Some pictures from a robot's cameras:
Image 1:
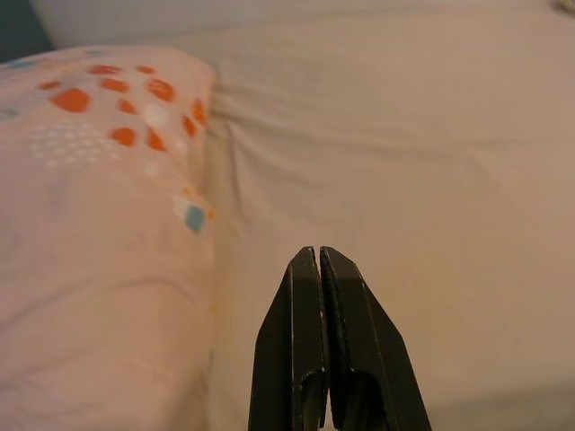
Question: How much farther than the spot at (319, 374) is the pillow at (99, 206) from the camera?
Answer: 189 millimeters

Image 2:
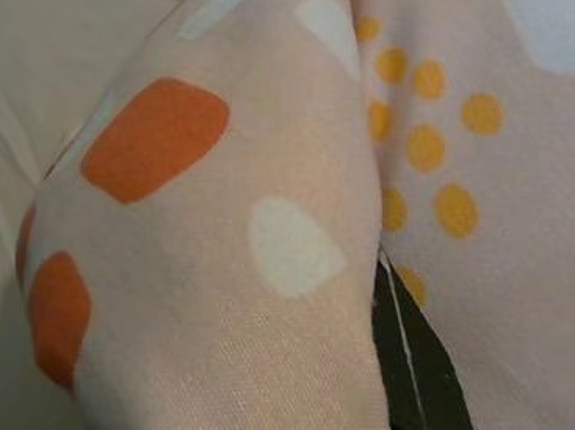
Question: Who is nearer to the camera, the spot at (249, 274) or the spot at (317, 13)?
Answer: the spot at (249, 274)

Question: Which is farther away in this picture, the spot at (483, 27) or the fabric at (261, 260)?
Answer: the spot at (483, 27)

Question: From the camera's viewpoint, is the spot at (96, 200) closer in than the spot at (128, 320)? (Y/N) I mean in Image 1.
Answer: N

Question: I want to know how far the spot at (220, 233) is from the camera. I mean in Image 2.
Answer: 74 millimeters

